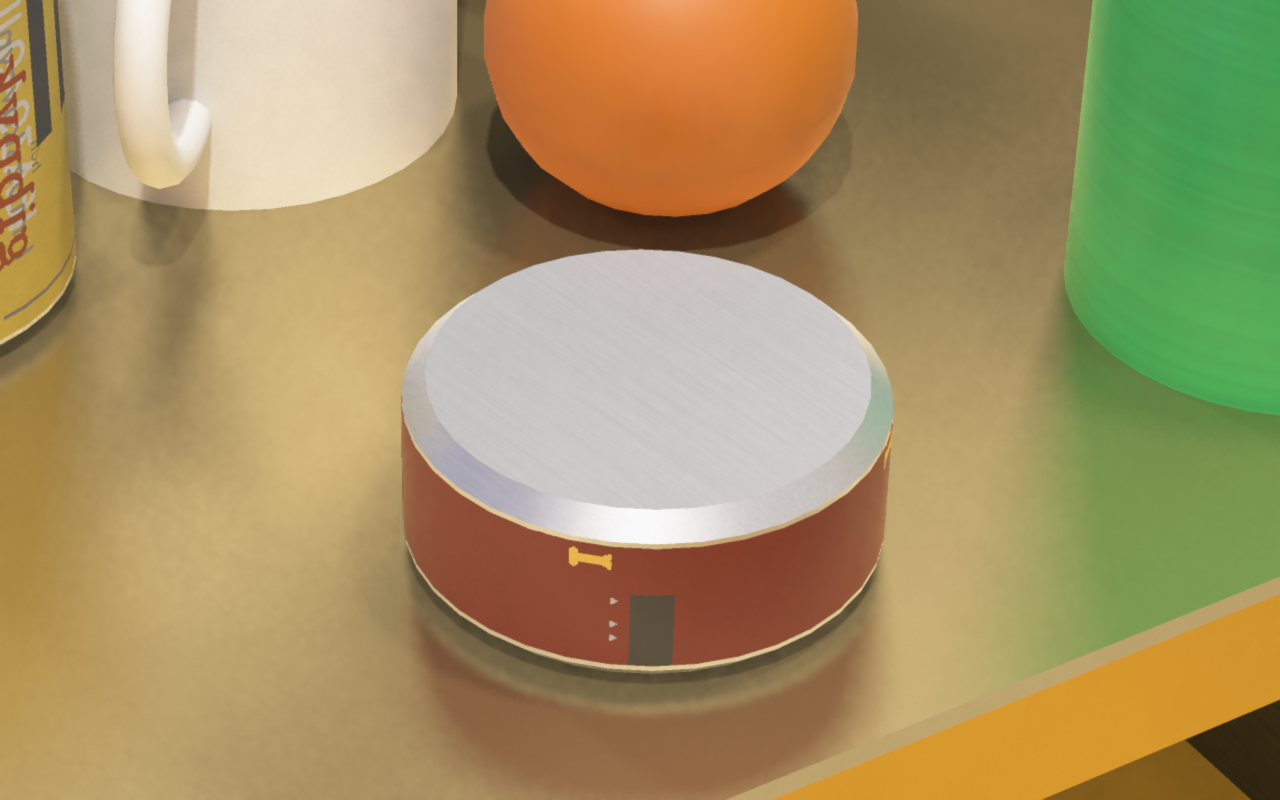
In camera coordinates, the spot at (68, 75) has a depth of 0.77 meters.
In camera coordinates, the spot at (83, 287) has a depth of 0.76 meters.
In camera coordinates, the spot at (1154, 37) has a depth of 0.70 meters.
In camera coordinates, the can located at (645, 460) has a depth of 0.66 meters.
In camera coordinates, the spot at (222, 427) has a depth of 0.72 meters.
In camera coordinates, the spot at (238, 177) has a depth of 0.77 meters.
